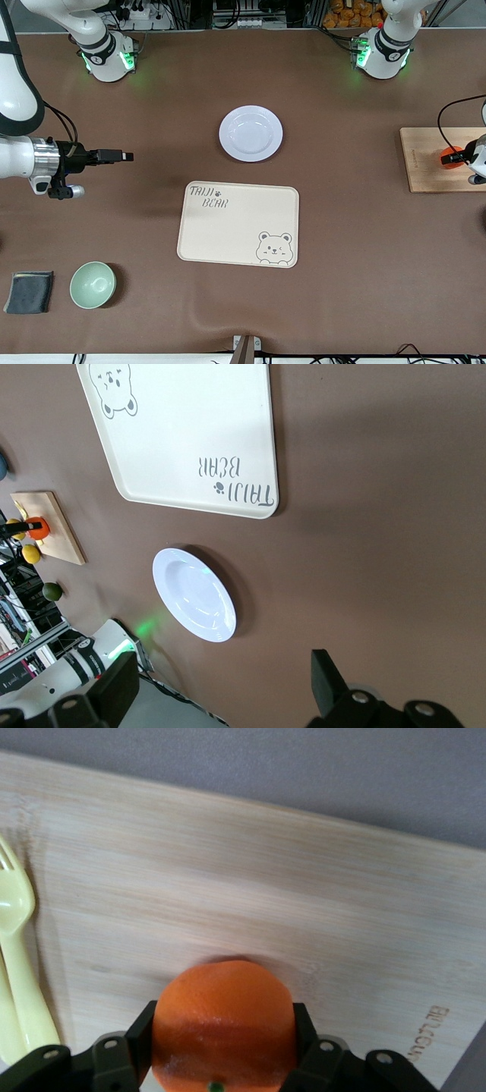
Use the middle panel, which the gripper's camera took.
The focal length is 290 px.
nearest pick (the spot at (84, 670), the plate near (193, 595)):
plate near (193, 595)
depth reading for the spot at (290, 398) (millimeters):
332
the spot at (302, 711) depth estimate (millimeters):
598
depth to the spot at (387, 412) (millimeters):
284
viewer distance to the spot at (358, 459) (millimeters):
319
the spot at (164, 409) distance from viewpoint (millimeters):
443
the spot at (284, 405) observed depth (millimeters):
339
